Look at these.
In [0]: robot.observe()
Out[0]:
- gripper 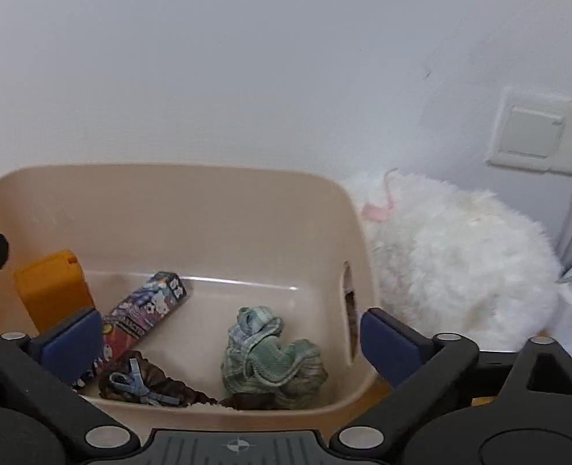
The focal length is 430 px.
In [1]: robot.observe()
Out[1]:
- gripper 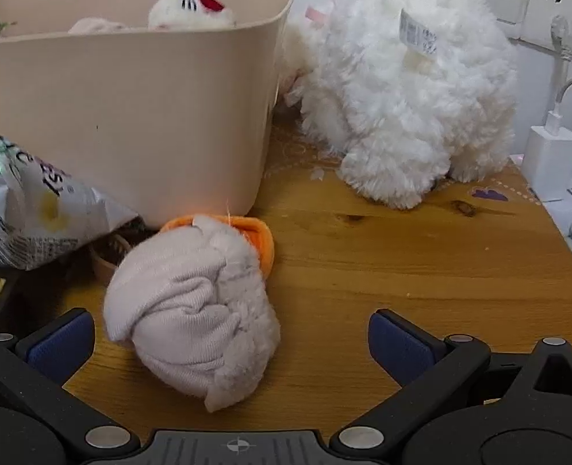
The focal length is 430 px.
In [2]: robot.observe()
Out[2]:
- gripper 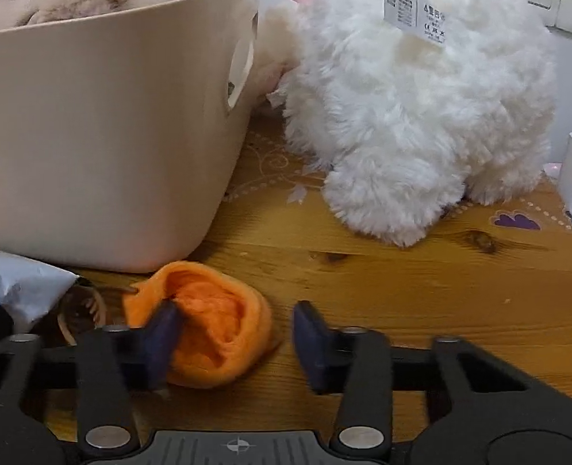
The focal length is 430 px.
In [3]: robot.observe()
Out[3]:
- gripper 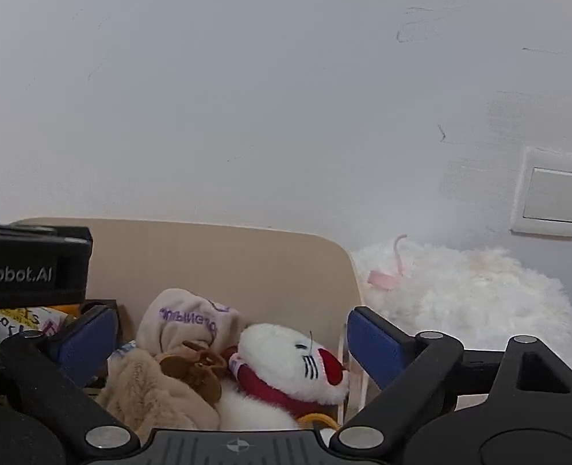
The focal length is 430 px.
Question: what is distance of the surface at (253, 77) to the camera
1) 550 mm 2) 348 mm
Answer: 2

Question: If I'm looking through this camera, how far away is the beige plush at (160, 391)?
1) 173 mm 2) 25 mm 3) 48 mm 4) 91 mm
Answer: 1

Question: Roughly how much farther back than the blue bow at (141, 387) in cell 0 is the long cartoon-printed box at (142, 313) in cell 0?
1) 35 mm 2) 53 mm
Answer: 2

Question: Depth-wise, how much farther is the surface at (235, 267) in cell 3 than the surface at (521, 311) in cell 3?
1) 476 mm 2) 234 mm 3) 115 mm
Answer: 3

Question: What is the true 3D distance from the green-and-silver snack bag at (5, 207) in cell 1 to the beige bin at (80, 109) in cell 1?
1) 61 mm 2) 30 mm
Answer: 1

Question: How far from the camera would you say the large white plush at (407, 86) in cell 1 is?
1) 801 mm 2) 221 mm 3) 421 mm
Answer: 2

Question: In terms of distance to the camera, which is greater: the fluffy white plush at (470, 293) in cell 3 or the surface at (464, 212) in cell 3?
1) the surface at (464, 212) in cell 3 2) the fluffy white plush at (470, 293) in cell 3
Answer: 1

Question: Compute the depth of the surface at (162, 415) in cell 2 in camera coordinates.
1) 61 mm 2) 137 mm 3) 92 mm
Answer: 2

